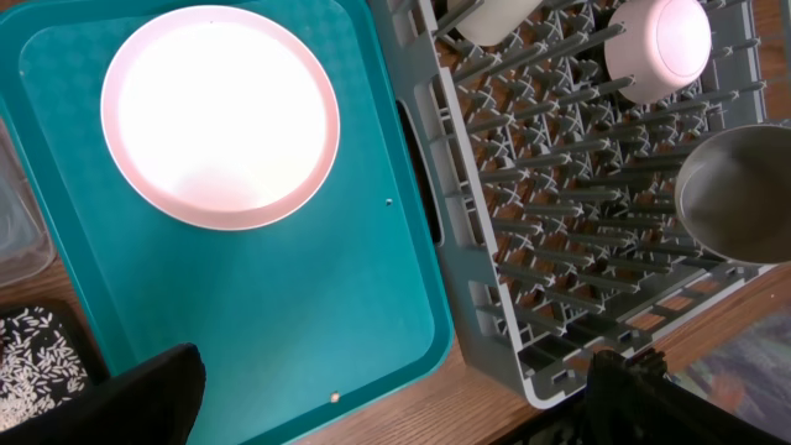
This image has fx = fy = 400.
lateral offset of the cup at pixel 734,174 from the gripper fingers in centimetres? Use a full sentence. The horizontal offset in the image from the tool tip to the cup at pixel 734,174 is 31.9 cm right.
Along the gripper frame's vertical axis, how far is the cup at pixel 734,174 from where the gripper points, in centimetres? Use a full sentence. The up/down offset of the cup at pixel 734,174 from the tool axis, in the end effector's frame, is 5.2 cm down.
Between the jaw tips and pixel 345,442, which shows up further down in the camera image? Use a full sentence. In the camera image, pixel 345,442 appears further down.
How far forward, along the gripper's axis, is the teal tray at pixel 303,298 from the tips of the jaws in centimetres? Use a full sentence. The fingertips would draw even with the teal tray after a forward move of 24.5 cm.
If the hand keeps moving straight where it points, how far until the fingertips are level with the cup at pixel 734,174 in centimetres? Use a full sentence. In the pointing direction, the distance still to close between the jaws and the cup at pixel 734,174 is 28.7 cm.
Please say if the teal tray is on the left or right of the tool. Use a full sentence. To bring the tool in line with the teal tray, nudge it left.
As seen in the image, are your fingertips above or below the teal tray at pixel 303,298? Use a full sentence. The fingertips appear below the teal tray at pixel 303,298 in the image.
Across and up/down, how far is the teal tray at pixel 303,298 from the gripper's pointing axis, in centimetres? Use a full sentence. The sideways and vertical offset from the gripper's axis to the teal tray at pixel 303,298 is 8.9 cm left and 16.3 cm down.
